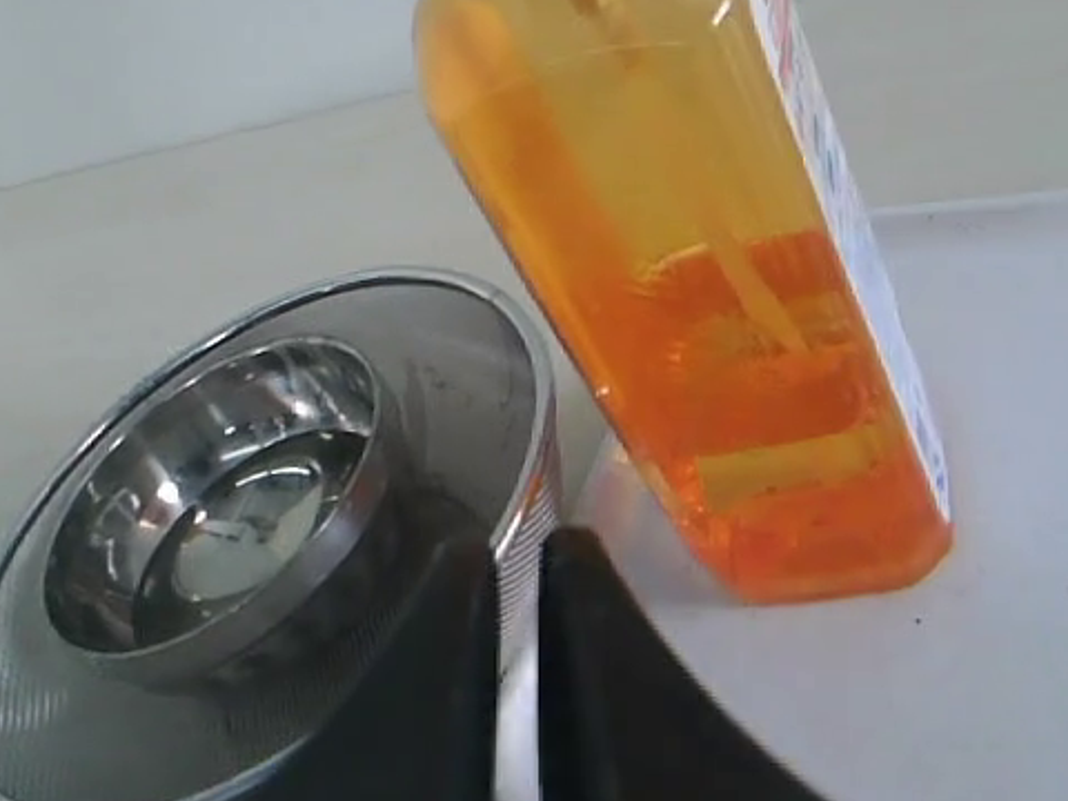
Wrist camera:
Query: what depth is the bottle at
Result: 21.6 centimetres
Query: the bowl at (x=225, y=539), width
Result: 13.6 centimetres
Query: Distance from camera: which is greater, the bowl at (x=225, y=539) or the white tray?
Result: The bowl
